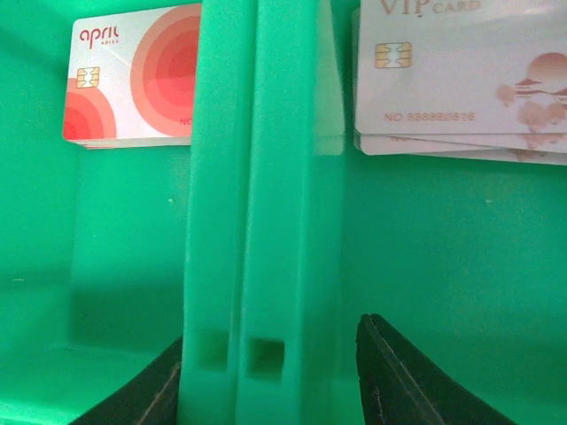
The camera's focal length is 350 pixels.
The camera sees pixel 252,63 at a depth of 7.0 cm.
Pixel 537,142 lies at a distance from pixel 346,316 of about 7.7 cm.
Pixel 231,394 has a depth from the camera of 6.7 cm.
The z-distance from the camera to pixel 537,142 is 9.5 cm.
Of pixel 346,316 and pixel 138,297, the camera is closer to pixel 346,316.
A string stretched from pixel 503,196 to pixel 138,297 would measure 14.0 cm.
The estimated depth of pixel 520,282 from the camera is 11.1 cm.
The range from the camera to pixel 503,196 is 11.3 cm.
